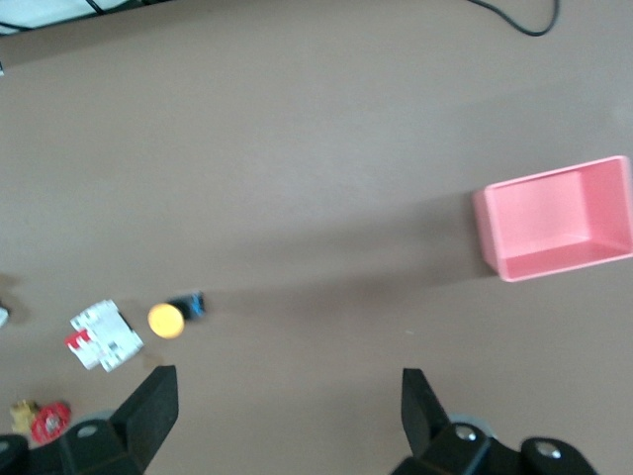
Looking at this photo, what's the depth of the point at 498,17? 17.8 inches, roughly.
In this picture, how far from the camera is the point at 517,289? Depth: 19.2 inches.
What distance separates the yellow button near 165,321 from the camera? It's about 17.4 inches away.
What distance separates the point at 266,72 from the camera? Depth: 18.9 inches.
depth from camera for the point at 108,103 Maybe 19.6 inches.
